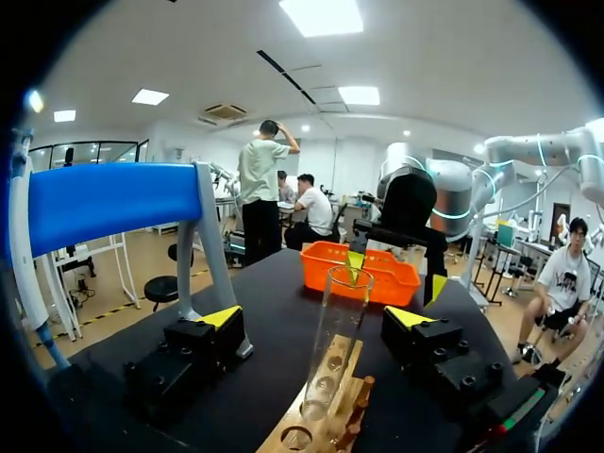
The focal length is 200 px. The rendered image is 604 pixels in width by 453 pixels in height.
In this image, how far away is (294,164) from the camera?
5612 mm

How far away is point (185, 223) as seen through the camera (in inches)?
9.16

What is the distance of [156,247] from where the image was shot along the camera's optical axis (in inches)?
102.60

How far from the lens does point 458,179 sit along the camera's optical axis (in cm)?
29.8

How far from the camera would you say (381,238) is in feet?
0.876

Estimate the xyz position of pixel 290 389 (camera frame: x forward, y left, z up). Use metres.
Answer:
(0.205, 0.028, -0.199)

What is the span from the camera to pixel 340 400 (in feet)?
0.407

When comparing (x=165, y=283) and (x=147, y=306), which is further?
(x=147, y=306)

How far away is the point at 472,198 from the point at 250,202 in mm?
1690

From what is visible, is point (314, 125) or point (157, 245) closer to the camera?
point (157, 245)

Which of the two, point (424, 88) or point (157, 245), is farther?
point (157, 245)

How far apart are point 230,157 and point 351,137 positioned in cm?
344.0

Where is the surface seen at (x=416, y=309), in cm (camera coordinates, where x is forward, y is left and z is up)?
(41.2, -25.2, -17.5)

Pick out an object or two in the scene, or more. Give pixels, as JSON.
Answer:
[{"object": "clear test tube", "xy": [338, 332]}]

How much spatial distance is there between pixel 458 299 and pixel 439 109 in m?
3.421

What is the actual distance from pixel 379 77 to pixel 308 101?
4.764 feet

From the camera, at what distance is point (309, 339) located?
0.312 metres

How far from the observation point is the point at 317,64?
5.904ft
